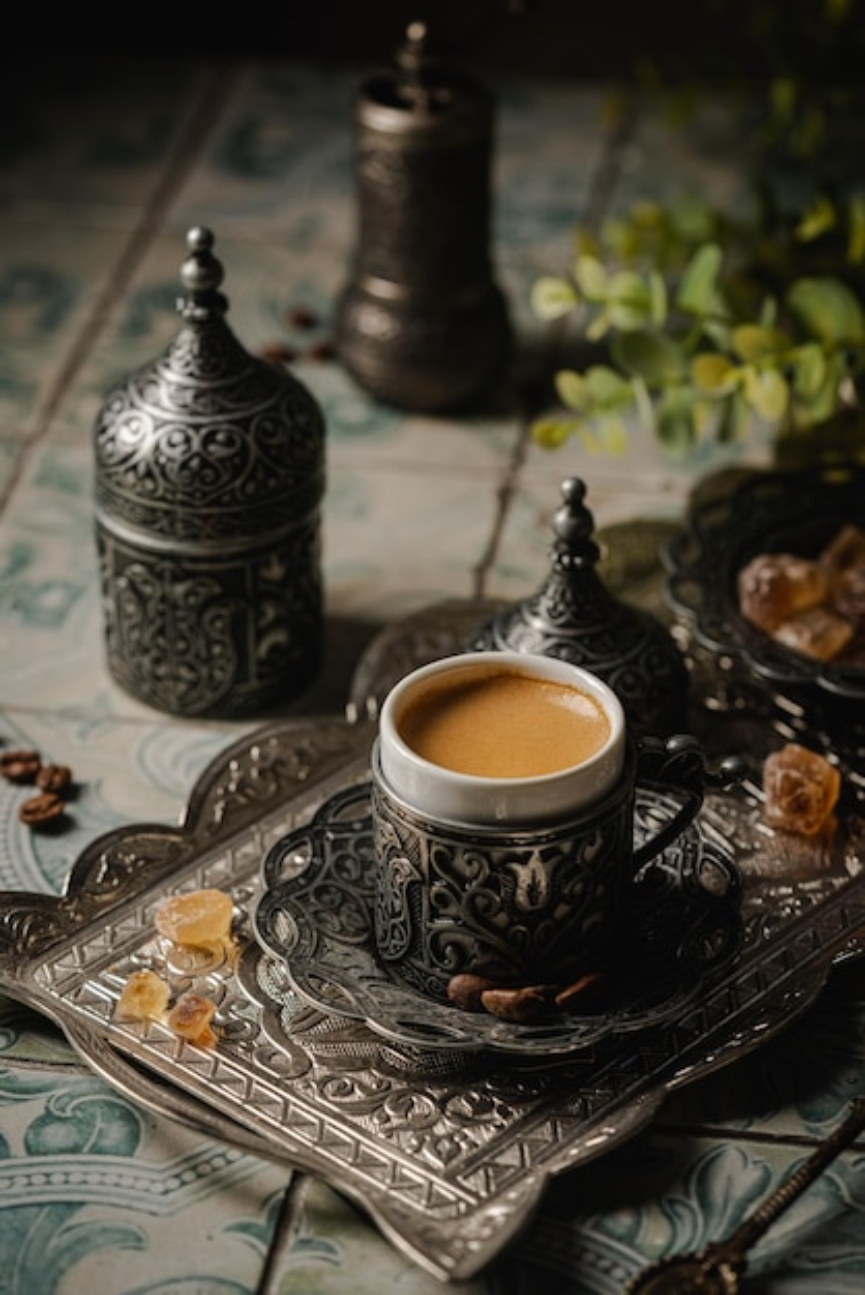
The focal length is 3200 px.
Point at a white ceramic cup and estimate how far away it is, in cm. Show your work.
Position in the image: (499, 791)
Edges: (379, 749), (623, 751)
Apparent span = √((623 - 379)² + (751 - 749)²) = 244 px
Real span ≈ 5.7 cm
Depth = focal length × real span / apparent span = 3200 × 5.7 / 244 = 74.8 cm
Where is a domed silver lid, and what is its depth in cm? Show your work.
Position in the image: (207, 431)
Edges: (203, 228), (212, 538)
Apparent span = √((212 - 203)² + (538 - 228)²) = 310 px
Real span ≈ 8.6 cm
Depth = focal length × real span / apparent span = 3200 × 8.6 / 310 = 88.8 cm
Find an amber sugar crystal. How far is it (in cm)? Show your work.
Position in the image: (799, 789)
Edges: (791, 743), (808, 834)
Apparent span = √((808 - 791)² + (834 - 743)²) = 93 px
Real span ≈ 2.4 cm
Depth = focal length × real span / apparent span = 3200 × 2.4 / 93 = 82.6 cm
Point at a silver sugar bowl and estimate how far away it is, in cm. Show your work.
Position in the image: (212, 518)
Edges: (199, 228), (216, 716)
Apparent span = √((216 - 199)² + (716 - 228)²) = 488 px
Real span ≈ 13.6 cm
Depth = focal length × real span / apparent span = 3200 × 13.6 / 488 = 89.2 cm
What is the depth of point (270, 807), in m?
0.853
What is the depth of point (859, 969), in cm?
81.6
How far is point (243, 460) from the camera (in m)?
0.880
